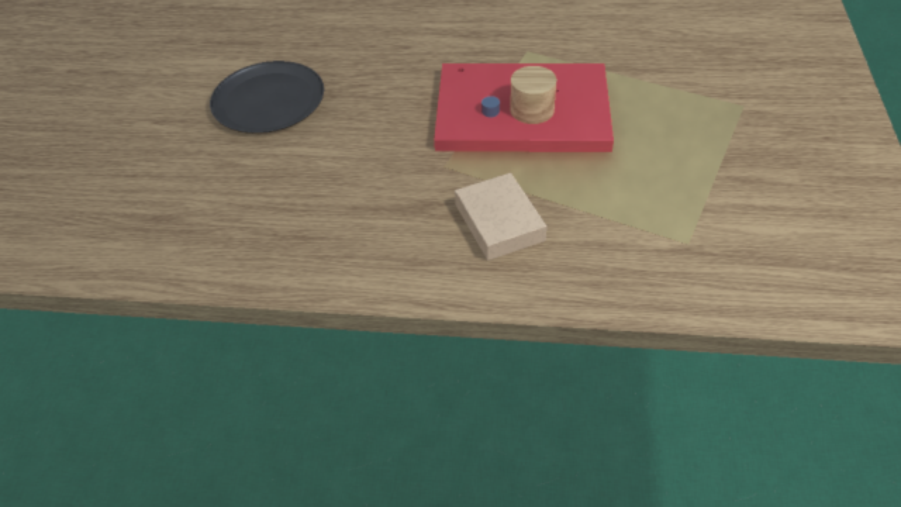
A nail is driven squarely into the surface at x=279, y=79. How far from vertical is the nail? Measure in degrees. 1°.
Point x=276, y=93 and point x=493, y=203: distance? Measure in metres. 0.331 metres.
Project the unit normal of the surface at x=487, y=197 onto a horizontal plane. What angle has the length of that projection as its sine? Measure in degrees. 0°.
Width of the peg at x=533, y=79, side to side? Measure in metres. 0.049 metres.
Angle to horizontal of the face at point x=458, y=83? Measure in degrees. 0°.
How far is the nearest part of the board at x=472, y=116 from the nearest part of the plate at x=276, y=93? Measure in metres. 0.137 metres.
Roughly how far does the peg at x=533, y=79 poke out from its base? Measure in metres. 0.041 metres.
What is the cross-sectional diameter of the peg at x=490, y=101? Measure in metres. 0.020 metres.
